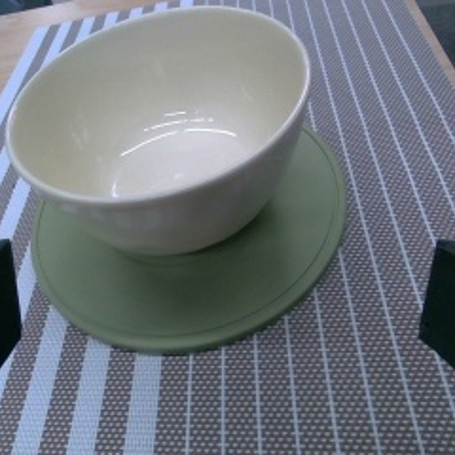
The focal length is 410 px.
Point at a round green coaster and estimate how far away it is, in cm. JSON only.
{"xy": [201, 285], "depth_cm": 17.8}
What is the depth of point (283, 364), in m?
0.156
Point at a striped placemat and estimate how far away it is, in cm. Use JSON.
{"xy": [374, 380], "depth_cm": 14.7}
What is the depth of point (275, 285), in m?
0.171
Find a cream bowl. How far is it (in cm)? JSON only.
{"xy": [163, 133], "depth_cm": 22.2}
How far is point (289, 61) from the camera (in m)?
0.166
